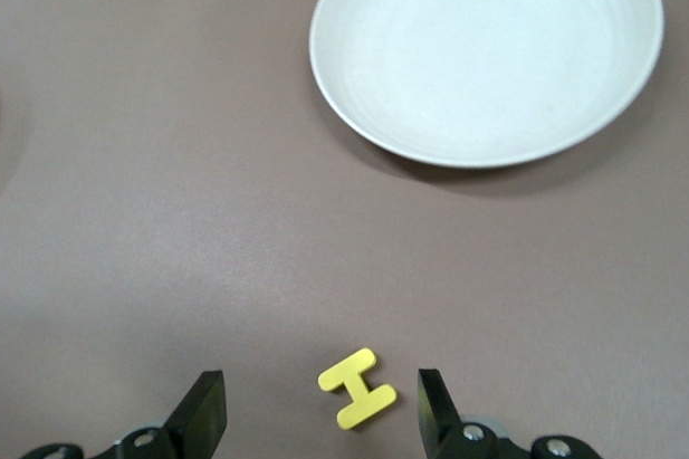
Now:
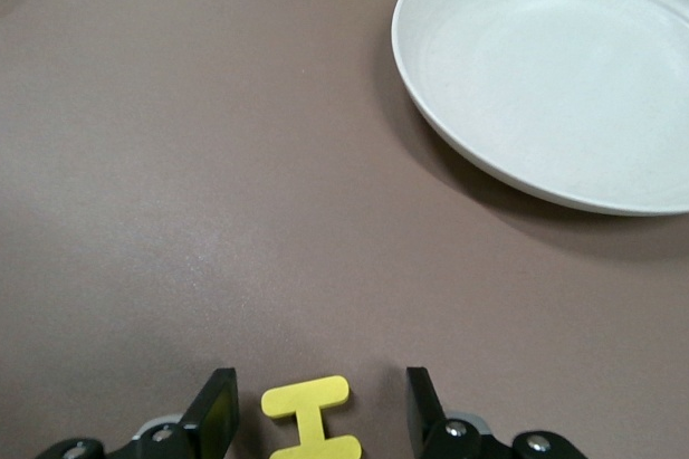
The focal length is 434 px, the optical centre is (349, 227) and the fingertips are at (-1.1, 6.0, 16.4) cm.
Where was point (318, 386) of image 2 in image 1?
[353, 360]
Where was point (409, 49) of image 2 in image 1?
[333, 73]
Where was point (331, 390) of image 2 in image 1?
[362, 360]
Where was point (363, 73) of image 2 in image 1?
[304, 103]
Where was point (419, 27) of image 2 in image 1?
[335, 49]
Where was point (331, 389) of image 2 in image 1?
[362, 359]
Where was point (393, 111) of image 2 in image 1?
[337, 128]
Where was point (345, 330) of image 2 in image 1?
[359, 315]
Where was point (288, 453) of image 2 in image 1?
[348, 410]
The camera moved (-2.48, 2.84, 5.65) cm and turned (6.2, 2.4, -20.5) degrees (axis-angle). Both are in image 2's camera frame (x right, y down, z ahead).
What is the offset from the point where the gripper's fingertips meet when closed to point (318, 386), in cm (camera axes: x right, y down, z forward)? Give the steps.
Match in image 1: (353, 360)
Lens distortion: small
Without the rotation = (353, 360) rotated by (-6.2, -2.4, 20.5) degrees = (278, 402)
Parallax in x = 278 − 318 = -40 px
Pixels from centre = 278 − 349 = -71 px
Depth = (focal length × move right − pixels from centre × move ahead) ÷ parallax = (434 × (-2.48) − (-71) × 5.65) ÷ (-40) = (-1076.32 − (-401.15)) ÷ (-40) = -675.17 ÷ (-40) = 16.9 cm
Right of the camera = (x − centre x) × depth ÷ focal length = (318 − 349) × 16.9 ÷ 434 = -1.2 cm
Down from the camera = (y − centre y) × depth ÷ focal length = (386 − 227) × 16.9 ÷ 434 = 6.2 cm
Offset = (right, down, depth) − fingertips = (-1.2, 6.2, 16.9) − (-1.1, 6.0, 16.4) = (-0.1, 0.2, 0.5) cm
If I closed now, would that point be between the fingertips? maybe
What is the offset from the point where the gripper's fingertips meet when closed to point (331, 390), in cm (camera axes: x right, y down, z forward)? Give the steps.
Match in image 1: (362, 360)
Lens distortion: small
Without the rotation = (362, 360) rotated by (-6.2, -2.4, 20.5) degrees = (286, 405)
Parallax in x = 286 − 331 = -45 px
Pixels from centre = 286 − 349 = -63 px
Depth = (focal length × move right − pixels from centre × move ahead) ÷ parallax = (434 × (-2.48) − (-63) × 5.65) ÷ (-45) = (-1076.32 − (-355.95)) ÷ (-45) = -720.37 ÷ (-45) = 16.0 cm
Right of the camera = (x − centre x) × depth ÷ focal length = (331 − 349) × 16.0 ÷ 434 = -0.7 cm
Down from the camera = (y − centre y) × depth ÷ focal length = (390 − 227) × 16.0 ÷ 434 = 6.0 cm
Offset = (right, down, depth) − fingertips = (-0.7, 6.0, 16.0) − (-1.1, 6.0, 16.4) = (0.4, 0.0, -0.4) cm
If I closed now, would that point be between the fingertips? yes
